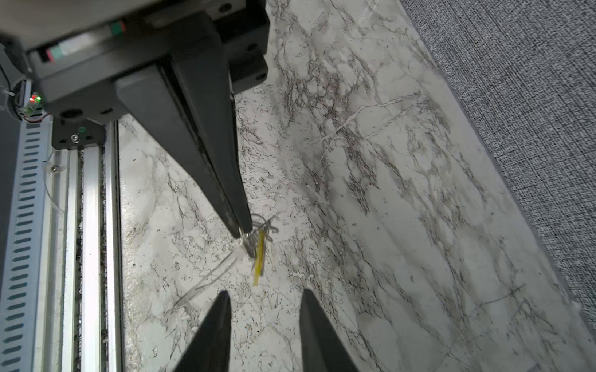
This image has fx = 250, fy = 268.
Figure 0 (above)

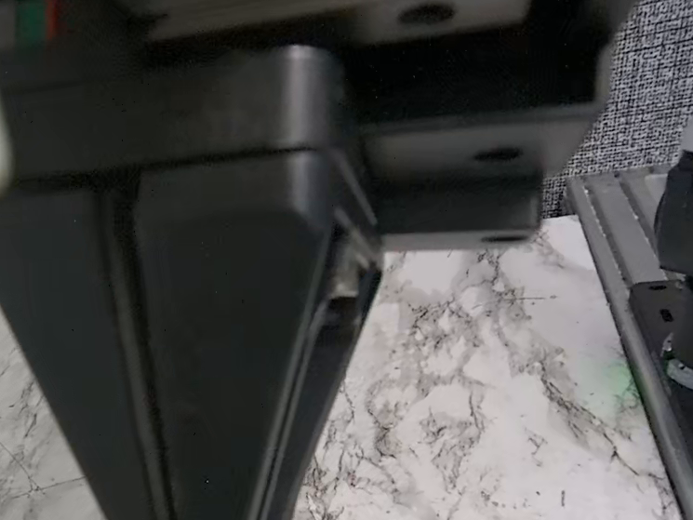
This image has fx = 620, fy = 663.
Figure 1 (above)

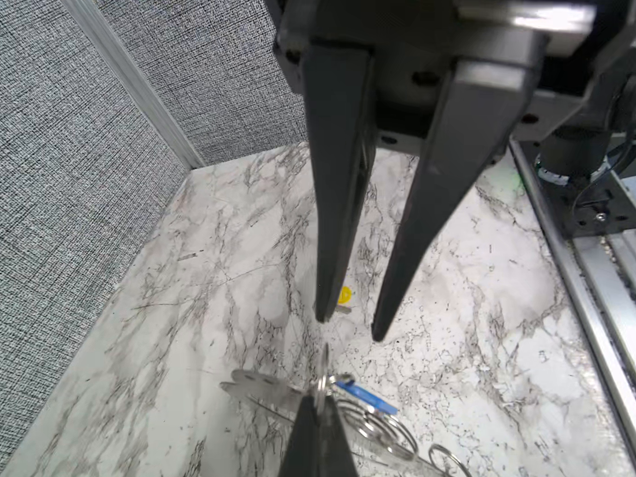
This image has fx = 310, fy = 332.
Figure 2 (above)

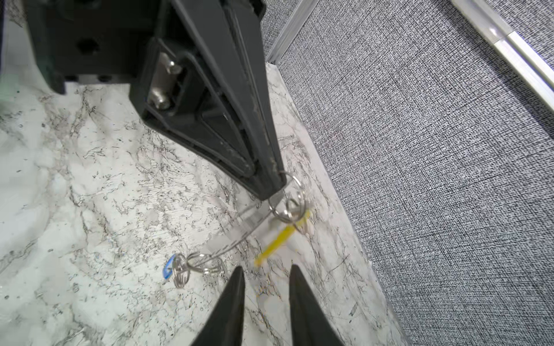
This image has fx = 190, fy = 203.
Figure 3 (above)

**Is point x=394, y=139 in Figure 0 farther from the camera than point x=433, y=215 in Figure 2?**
yes

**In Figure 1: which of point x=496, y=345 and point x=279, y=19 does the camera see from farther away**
point x=496, y=345

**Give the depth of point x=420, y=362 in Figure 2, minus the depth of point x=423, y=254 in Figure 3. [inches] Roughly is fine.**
-8 inches

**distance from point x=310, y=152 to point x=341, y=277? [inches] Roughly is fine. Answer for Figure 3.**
approximately 14 inches

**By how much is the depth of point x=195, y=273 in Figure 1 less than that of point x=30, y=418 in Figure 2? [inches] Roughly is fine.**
16 inches

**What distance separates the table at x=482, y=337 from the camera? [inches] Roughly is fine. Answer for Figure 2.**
approximately 12 inches

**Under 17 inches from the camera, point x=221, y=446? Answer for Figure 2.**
yes

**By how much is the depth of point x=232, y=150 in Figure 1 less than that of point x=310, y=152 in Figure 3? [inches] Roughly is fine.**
24 inches

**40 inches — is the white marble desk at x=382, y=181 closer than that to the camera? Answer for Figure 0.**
yes

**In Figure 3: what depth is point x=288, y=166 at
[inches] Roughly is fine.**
approximately 23 inches

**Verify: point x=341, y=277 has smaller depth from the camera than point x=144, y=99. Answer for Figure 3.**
no

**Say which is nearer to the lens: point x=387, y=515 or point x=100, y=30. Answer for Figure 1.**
point x=100, y=30

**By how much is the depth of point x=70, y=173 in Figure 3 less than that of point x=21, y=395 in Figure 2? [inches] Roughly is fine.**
7 inches

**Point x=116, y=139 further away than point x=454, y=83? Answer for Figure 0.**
no

